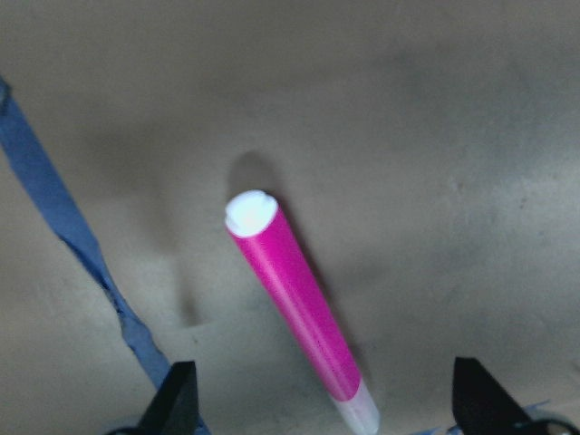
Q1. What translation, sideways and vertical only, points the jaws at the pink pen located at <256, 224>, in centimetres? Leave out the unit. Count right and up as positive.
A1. [-2.1, +6.2]

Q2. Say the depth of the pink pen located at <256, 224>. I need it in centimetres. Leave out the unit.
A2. 11.1

